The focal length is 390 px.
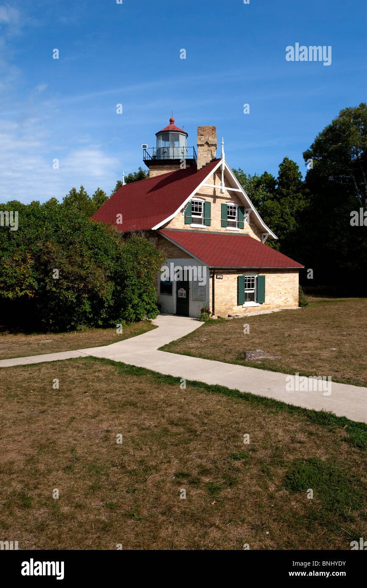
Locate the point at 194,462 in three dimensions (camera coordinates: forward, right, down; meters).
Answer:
(5.29, 0.15, 2.31)

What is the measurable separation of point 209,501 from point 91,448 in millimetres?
2108

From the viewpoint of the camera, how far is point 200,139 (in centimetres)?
2655

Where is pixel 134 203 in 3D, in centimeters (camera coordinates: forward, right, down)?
(2866, -367, -672)

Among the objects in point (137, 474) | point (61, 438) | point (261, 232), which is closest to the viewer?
point (137, 474)

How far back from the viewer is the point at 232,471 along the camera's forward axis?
16.5 ft

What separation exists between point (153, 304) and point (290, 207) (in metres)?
26.1

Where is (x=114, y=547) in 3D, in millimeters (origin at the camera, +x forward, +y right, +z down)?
(3688, -662, 2423)

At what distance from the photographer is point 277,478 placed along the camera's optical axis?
15.8 feet

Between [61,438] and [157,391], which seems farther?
[157,391]

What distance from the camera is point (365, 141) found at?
35281 millimetres

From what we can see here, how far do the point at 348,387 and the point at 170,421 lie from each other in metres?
3.97

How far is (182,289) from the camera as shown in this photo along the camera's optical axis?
21.2m

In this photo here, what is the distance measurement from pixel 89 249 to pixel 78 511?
13599 mm

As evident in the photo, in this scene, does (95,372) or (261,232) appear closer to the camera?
(95,372)

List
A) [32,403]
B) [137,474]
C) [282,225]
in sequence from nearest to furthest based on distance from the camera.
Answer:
1. [137,474]
2. [32,403]
3. [282,225]

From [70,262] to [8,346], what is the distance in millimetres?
3929

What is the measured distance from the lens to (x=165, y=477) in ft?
16.1

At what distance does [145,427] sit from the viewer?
6.39 m

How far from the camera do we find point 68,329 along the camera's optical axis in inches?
661

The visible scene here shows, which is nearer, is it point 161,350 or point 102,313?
point 161,350

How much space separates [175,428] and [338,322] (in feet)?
46.6

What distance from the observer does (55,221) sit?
1697 centimetres
